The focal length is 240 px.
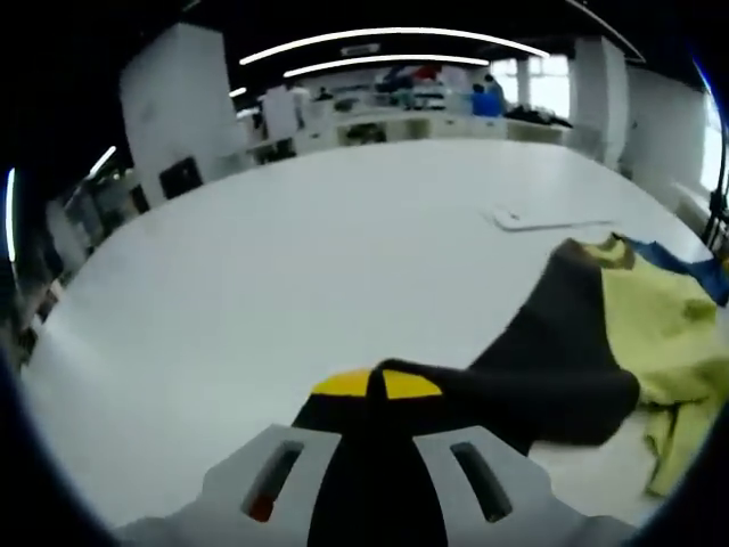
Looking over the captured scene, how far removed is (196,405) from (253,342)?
0.255 ft

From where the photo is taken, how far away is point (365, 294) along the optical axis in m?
0.207

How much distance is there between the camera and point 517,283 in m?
0.191

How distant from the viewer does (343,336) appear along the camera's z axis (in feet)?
0.574

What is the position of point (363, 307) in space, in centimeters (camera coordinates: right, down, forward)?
(-0.8, 3.2, 19.6)

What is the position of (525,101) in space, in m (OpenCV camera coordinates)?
(3.491, -3.789, 3.733)

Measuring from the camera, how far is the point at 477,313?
17.4 cm

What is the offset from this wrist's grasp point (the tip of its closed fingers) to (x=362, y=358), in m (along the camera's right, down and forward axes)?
(-0.005, 0.012, 0.035)

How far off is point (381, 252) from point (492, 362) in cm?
15.7

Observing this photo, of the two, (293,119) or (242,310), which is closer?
(242,310)

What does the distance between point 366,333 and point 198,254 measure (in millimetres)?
318

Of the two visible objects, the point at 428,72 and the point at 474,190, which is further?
the point at 428,72

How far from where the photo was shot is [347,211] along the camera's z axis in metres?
0.340

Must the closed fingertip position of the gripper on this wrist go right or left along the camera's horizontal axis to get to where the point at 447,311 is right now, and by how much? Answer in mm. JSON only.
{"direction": "right", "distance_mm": 60}

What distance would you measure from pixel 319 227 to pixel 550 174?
20.34 inches

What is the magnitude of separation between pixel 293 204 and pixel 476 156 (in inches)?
17.82

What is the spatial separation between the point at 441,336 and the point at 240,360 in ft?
0.516

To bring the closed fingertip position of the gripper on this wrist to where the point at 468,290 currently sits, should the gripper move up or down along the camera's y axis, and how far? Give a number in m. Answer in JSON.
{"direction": "up", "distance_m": 0.031}

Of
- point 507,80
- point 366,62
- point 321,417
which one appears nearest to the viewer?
point 321,417

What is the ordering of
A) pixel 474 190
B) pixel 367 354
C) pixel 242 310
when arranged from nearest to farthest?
pixel 367 354 < pixel 242 310 < pixel 474 190

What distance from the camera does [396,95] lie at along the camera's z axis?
435.5 cm

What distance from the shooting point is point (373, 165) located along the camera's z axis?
1.693 feet

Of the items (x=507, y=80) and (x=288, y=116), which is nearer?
(x=288, y=116)

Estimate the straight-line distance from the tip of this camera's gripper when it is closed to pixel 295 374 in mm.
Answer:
64

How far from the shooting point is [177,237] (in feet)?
1.322

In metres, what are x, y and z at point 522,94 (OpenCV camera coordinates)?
(3.445, -4.009, 3.701)

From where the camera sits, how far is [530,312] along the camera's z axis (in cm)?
16.0
